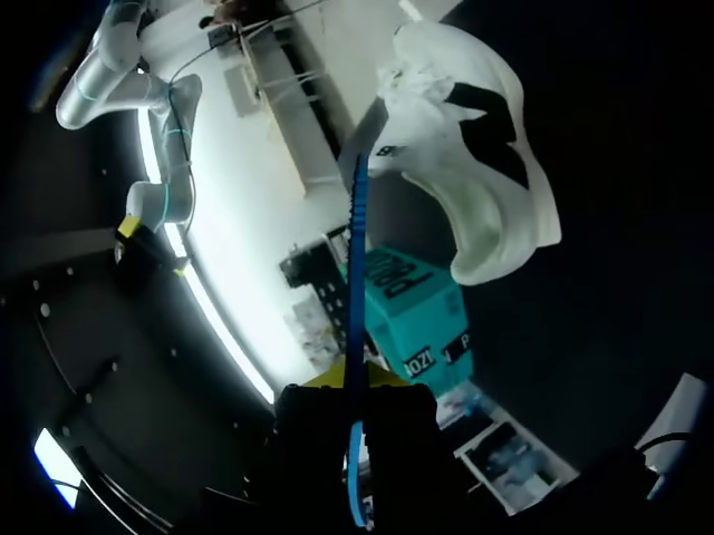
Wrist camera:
Q1. Depth to the point at (550, 245), please. Use a full sentence.
A1. The z-distance from the camera to the point at (550, 245) is 19 cm.

Q2. So how far away from us is the point at (336, 182) in this picture? Use a full sentence.
A2. From the lens, the point at (336, 182) is about 296 cm away.

Q3. Roughly how far is the point at (336, 182) from the point at (417, 136) in the actual scene? Use a full sentence.
A3. Going straight from the point at (336, 182) to the point at (417, 136) covers 303 cm.

Q4. Any idea how far the point at (550, 245) is from the point at (176, 367)? Use a full sentence.
A4. The 3D distance between the point at (550, 245) and the point at (176, 367) comes to 349 cm.

Q5. Quick one: depth of the point at (312, 182)? Use a full sentence.
A5. The camera is separated from the point at (312, 182) by 262 cm.

Q6. Estimate how far from the lens the point at (251, 342) is. Use a full sentence.
A6. The point at (251, 342) has a depth from the camera of 314 cm.

Q7. Distance of the point at (176, 367) from the lens? Use a full sentence.
A7. From the lens, the point at (176, 367) is about 221 cm away.

